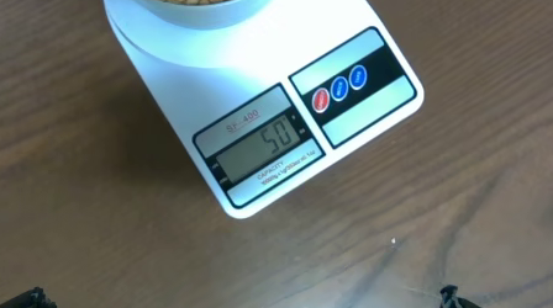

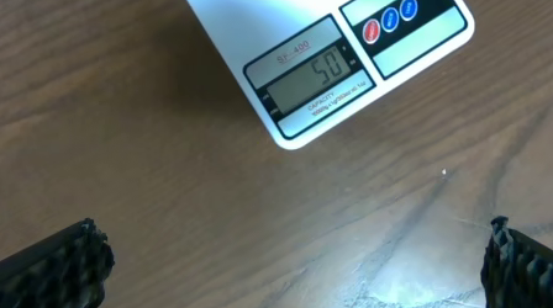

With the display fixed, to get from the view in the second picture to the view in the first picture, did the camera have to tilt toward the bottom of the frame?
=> no
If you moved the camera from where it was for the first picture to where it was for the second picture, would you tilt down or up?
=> down
